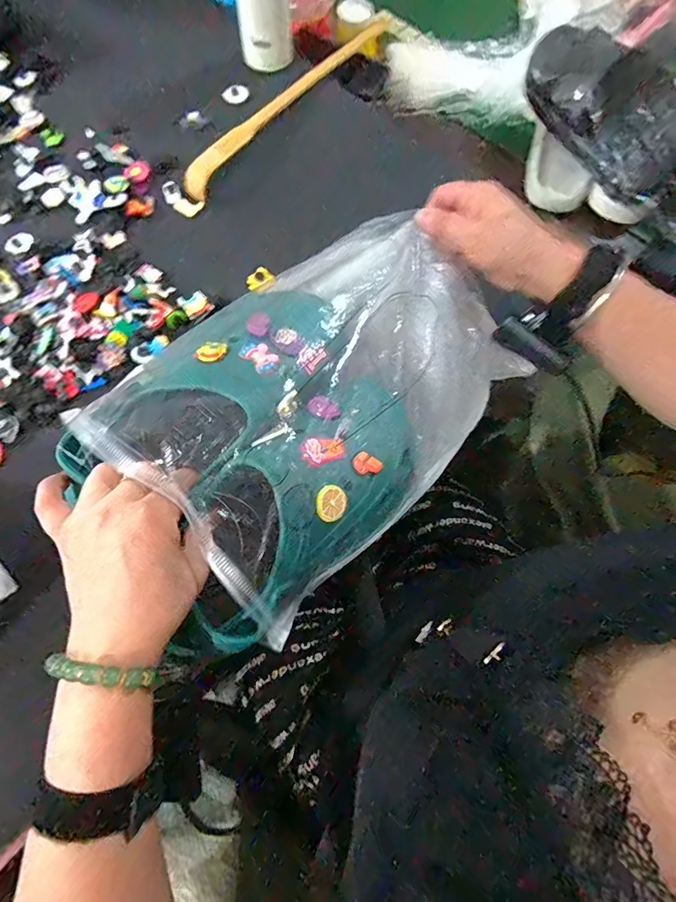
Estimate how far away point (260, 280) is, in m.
0.487
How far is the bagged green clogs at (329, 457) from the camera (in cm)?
35.2
